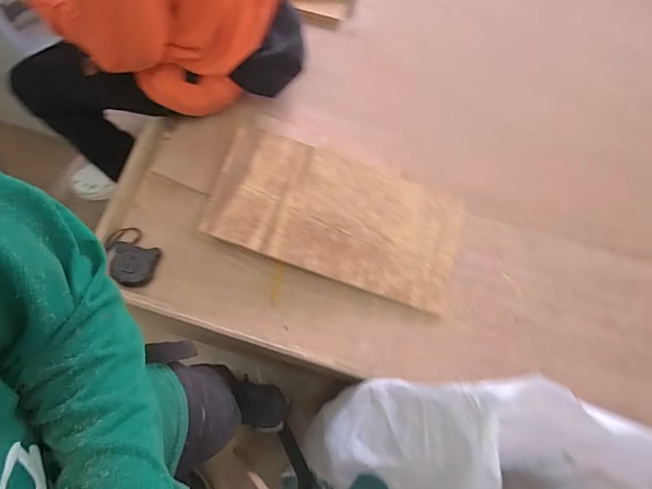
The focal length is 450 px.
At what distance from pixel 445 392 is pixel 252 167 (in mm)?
549

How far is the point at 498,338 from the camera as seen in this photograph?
0.882m

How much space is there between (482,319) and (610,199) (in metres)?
0.431

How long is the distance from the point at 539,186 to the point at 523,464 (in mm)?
561

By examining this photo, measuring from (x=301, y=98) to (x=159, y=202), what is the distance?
389 mm

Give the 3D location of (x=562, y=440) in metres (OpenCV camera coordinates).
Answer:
(0.321, 0.268, 0.658)

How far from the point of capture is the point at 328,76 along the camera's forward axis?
105.9 centimetres

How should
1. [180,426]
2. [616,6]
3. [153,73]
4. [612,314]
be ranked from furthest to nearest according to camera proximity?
[616,6]
[612,314]
[153,73]
[180,426]

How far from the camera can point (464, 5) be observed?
3.776ft

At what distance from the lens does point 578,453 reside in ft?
2.253

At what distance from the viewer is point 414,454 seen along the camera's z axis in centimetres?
55.5

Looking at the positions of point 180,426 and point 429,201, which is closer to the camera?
point 180,426

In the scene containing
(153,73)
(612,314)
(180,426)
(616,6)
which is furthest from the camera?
(616,6)

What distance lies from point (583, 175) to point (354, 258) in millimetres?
573

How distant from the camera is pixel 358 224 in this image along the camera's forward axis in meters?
0.902

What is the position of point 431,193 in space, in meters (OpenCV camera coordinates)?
(0.216, -0.107, 0.969)

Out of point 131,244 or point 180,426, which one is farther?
point 131,244

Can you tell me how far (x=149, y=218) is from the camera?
0.929 metres

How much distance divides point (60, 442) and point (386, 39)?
1097 mm

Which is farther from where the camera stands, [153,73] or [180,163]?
[180,163]

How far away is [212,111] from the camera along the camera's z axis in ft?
3.118

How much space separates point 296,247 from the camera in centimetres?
86.0

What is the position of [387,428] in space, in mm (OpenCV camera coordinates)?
(79, 241, 608)
